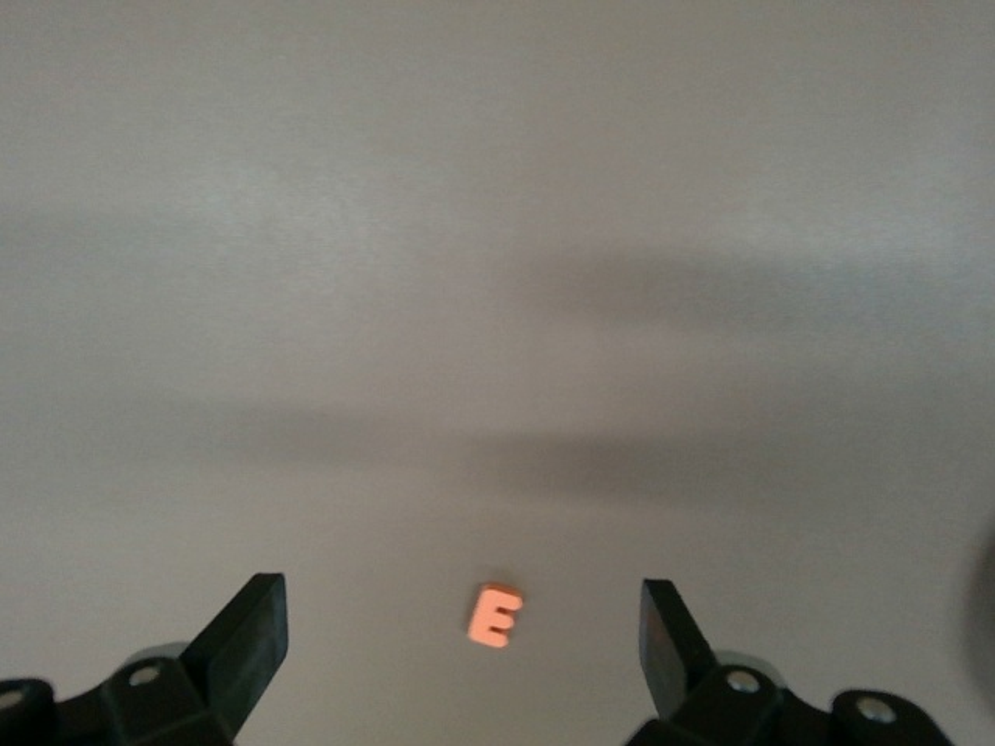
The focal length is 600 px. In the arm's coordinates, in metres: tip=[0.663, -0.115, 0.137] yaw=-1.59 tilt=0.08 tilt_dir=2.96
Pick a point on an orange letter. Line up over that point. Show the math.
Orange letter: pixel (499, 602)
Where the gripper would land: (485, 456)
Offset right in the image ≈ 0.006 m
Offset up in the image ≈ -0.078 m
Image right, in the arm's axes = (cos(yaw), sin(yaw)) = (cos(-1.59), sin(-1.59)) = (-0.019, -1.000)
Image up, in the arm's axes = (-sin(yaw), cos(yaw)) = (1.000, -0.019)
Move = offset right × image right + offset up × image up = 0.006 × (-0.019, -1.000) + (-0.078) × (1.000, -0.019) = (-0.078, -0.005) m
New position = tip + move = (0.663, -0.115) + (-0.078, -0.005) = (0.585, -0.120) m
Distance to move = √((-0.078)² + (-0.005)²) = 0.078 m
Already lined up (within 0.02 m)? 0.078 ≥ 0.02, so no
